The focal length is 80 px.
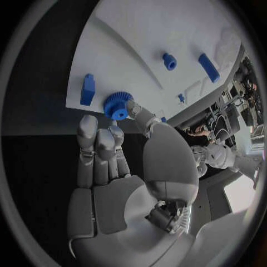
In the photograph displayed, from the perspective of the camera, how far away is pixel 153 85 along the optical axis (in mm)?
126

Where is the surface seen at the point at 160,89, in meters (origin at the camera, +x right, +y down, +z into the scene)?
(0.061, -0.073, 0.138)

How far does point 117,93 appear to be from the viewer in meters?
0.115

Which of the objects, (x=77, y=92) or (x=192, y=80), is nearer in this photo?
(x=77, y=92)

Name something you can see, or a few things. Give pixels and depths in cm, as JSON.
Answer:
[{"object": "round blue toothed plastic gear", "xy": [116, 105], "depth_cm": 12.3}]

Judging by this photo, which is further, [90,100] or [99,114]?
[99,114]

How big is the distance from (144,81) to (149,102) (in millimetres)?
64

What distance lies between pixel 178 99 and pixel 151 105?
9.5 cm

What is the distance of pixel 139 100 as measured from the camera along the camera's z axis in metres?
0.154

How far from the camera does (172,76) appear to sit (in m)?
0.103

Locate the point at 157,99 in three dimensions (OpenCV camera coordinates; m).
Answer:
(0.062, -0.066, 0.168)

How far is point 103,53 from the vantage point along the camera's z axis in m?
0.058

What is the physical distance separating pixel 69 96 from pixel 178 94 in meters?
0.238

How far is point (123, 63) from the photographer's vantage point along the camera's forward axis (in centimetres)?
7.6

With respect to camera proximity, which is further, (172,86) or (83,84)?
(172,86)

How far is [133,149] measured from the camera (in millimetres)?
820

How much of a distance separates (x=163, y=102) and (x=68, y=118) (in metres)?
0.236

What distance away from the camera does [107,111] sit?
13.1 centimetres
